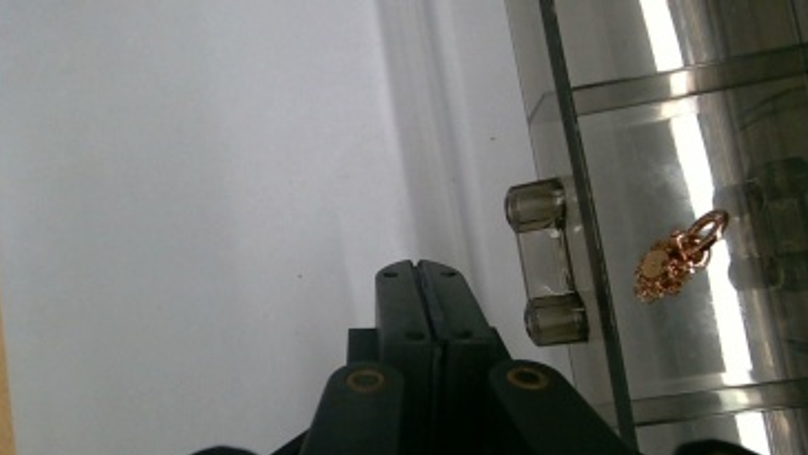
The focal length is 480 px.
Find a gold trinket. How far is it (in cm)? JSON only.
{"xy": [678, 256], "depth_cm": 14.7}
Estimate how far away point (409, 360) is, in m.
0.08
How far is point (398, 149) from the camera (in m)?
0.15
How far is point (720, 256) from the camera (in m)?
0.15
